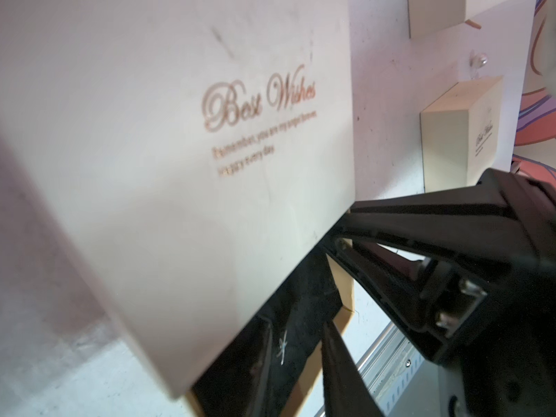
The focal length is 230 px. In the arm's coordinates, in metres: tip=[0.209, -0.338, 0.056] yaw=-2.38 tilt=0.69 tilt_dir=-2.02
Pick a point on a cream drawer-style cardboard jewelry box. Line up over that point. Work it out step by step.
Cream drawer-style cardboard jewelry box: pixel (167, 115)
Where the gripper would land: (245, 287)
Offset right in the picture ≈ -0.039 m
Offset up in the picture ≈ 0.077 m
Picture right, in the arm's axes = (cos(yaw), sin(yaw)) = (cos(-2.38), sin(-2.38)) = (-0.724, -0.690)
Picture up, in the arm's axes = (-sin(yaw), cos(yaw)) = (0.690, -0.724)
Move = offset right × picture right + offset up × picture up = -0.039 × (-0.724, -0.690) + 0.077 × (0.690, -0.724) = (0.081, -0.029) m
Goal = tip + move = (0.209, -0.338) + (0.081, -0.029) = (0.290, -0.367) m
Length of the move = √(0.081² + (-0.029)²) = 0.086 m
Lined up to begin with (within 0.02 m)? 0.086 ≥ 0.02, so no
